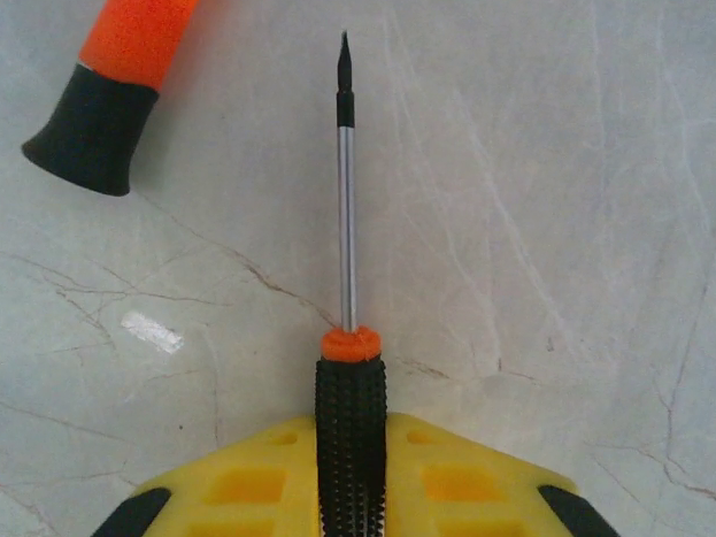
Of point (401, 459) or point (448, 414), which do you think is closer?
point (401, 459)

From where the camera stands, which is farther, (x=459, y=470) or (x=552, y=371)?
(x=552, y=371)

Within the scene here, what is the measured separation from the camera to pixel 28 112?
0.252 feet

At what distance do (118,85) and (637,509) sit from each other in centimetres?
13.4

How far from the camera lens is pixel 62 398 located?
3.45 inches

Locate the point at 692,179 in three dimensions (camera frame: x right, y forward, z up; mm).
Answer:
(65, 88, 17)

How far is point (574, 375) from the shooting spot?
94 millimetres

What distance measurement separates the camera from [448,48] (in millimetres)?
80

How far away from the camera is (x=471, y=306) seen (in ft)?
0.294

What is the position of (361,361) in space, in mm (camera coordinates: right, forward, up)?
(1, 83, -17)

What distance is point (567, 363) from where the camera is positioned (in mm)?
94

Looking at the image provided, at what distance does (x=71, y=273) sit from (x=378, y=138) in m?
0.062

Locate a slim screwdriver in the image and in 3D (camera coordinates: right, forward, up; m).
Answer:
(347, 222), at (-0.002, 0.083, 0.008)

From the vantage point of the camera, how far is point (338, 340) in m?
0.084

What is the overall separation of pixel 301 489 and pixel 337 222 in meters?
0.045

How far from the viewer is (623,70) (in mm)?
83

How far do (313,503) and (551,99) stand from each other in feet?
0.258
